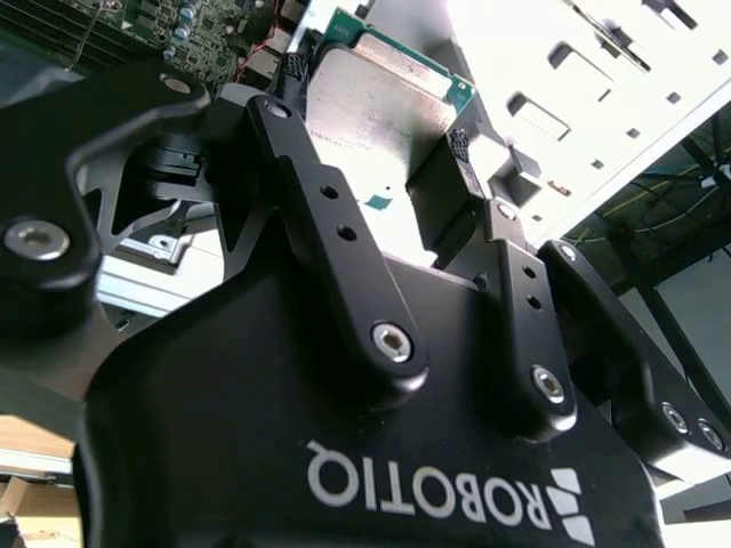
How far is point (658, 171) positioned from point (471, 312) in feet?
4.722

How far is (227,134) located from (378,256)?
0.174 feet

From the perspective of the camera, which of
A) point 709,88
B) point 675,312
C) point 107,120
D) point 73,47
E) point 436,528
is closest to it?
point 436,528

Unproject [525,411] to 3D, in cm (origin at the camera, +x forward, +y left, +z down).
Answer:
(7.6, -2.7, 2.3)

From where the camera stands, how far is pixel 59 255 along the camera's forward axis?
62mm

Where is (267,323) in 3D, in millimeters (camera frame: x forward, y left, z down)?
(74, 16, 8)

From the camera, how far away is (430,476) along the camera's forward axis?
6.6 cm

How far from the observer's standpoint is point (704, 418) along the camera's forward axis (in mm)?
97

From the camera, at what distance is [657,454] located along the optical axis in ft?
0.300

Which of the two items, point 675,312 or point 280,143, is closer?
point 280,143

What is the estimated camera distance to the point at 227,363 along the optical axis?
66 millimetres

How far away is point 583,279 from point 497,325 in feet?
0.140

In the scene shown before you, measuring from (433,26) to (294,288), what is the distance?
315mm

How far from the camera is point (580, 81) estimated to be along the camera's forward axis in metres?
0.356

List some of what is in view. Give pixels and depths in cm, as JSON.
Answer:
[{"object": "cpu", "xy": [377, 103], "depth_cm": 14.7}]

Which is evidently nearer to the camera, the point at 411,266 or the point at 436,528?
the point at 436,528

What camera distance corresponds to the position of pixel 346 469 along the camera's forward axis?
62 millimetres

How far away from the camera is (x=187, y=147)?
0.341 ft
